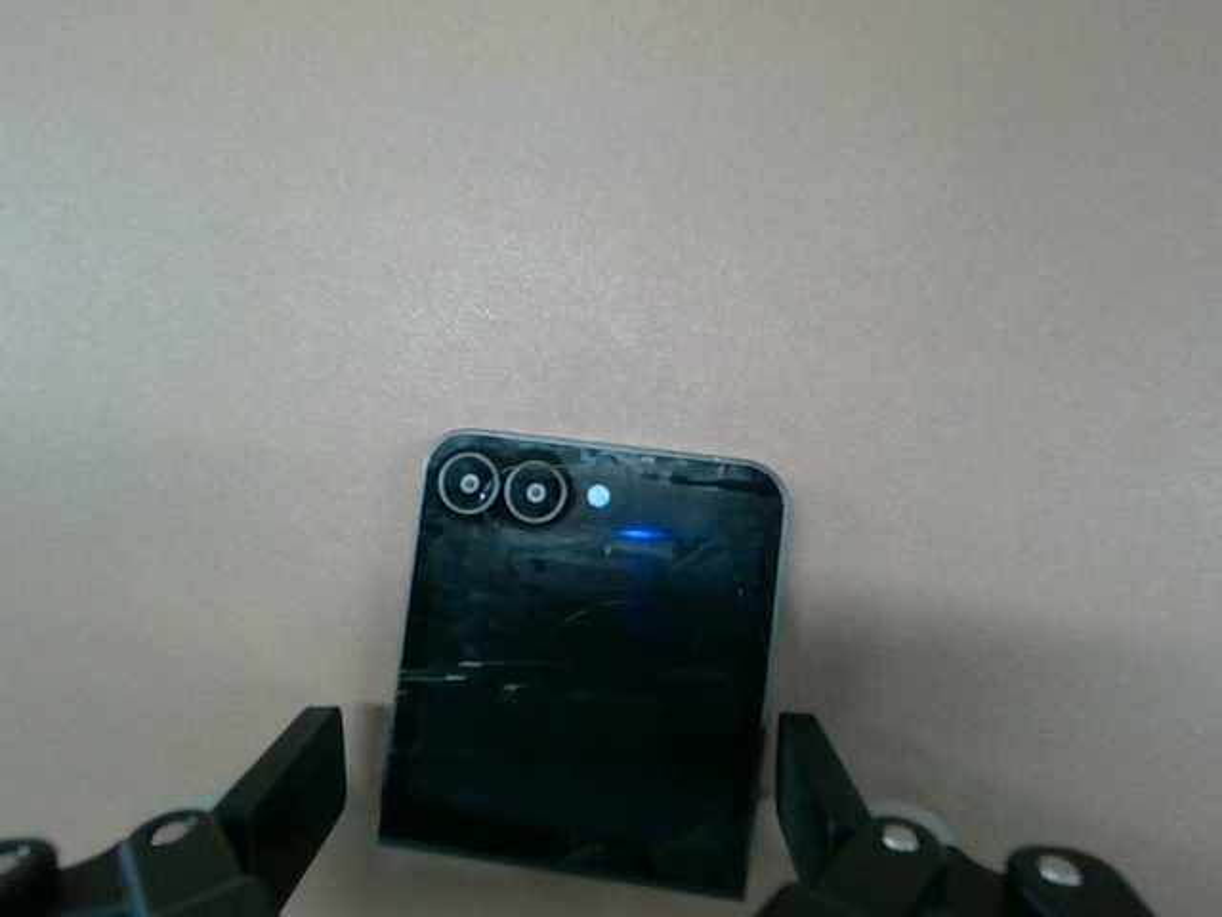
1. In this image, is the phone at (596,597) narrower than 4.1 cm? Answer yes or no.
No
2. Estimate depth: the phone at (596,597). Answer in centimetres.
14.4
